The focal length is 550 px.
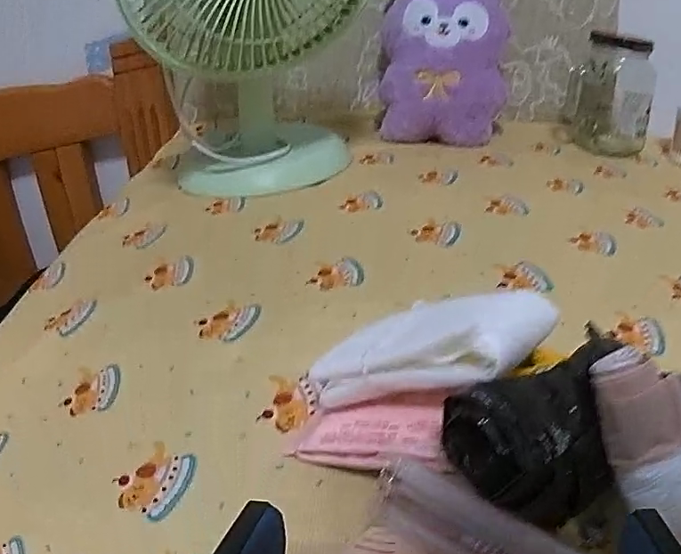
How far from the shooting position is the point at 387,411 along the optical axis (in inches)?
8.22

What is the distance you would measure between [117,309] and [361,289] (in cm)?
16.0

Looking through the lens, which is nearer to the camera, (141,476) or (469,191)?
(141,476)

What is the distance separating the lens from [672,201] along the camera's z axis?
1.468 ft

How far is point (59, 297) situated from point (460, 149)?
16.20 inches

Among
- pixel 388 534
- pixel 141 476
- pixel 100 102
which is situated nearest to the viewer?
pixel 388 534

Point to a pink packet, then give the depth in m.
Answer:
(370,434), 0.207 m

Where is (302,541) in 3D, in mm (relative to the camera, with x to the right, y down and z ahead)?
(-17, 97, 189)

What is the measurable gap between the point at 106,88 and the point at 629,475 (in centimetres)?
71.8

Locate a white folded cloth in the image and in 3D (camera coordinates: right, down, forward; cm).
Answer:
[441, 336], at (3.6, 2.1, 19.1)

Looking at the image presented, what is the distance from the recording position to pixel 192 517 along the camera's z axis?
0.202 m

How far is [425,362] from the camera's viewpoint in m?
0.195

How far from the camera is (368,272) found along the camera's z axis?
35.3cm

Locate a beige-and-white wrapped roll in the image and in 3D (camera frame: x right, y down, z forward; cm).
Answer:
(655, 456), at (9.6, 5.4, 14.2)

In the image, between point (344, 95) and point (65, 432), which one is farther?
point (344, 95)

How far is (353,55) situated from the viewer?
0.648 metres

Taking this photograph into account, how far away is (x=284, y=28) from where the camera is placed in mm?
395

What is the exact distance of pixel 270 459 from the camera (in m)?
0.226

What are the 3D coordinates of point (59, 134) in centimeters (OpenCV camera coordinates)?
(-40.0, -21.1, 68.3)

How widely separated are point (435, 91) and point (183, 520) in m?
0.482
